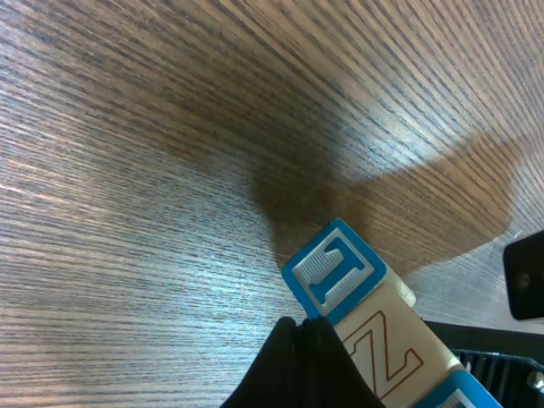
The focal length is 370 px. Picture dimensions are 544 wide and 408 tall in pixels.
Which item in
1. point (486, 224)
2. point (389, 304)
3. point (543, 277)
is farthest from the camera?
point (486, 224)

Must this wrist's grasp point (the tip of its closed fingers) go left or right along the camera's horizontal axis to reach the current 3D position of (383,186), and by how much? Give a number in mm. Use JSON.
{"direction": "right", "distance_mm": 33}

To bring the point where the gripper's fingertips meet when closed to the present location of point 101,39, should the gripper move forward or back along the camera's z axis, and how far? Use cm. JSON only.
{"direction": "back", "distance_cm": 2.0}

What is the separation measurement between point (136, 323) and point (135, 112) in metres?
0.069

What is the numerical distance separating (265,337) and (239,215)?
0.216 ft

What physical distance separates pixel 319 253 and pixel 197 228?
4.2cm

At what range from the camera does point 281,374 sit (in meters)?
0.064

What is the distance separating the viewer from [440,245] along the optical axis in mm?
173

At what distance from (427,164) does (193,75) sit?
9.4 centimetres

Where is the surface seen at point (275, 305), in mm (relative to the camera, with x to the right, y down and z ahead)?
(2, 40, 144)

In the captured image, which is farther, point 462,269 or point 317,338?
point 462,269

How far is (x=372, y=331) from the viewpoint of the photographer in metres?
0.101

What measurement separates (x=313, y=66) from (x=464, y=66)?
58mm

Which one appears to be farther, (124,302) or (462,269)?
(462,269)

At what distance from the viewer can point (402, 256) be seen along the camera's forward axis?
0.164 meters

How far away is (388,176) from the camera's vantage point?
0.429ft

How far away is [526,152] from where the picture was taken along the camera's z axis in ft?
0.530

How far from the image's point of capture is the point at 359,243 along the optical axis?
0.387ft

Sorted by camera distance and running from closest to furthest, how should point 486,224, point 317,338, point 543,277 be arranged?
point 317,338 → point 543,277 → point 486,224

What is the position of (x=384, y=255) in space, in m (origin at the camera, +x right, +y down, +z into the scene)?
(0.049, 0.023, 0.157)

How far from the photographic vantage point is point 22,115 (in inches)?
3.04

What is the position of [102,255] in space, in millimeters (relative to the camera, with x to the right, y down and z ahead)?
(-45, 14, 102)

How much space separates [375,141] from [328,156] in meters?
0.018

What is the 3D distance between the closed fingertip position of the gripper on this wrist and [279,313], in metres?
0.054

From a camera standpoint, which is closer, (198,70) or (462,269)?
(198,70)

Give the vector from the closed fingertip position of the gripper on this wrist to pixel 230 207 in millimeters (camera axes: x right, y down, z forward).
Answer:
(-20, -33, 15)

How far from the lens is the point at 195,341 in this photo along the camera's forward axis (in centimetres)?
13.6
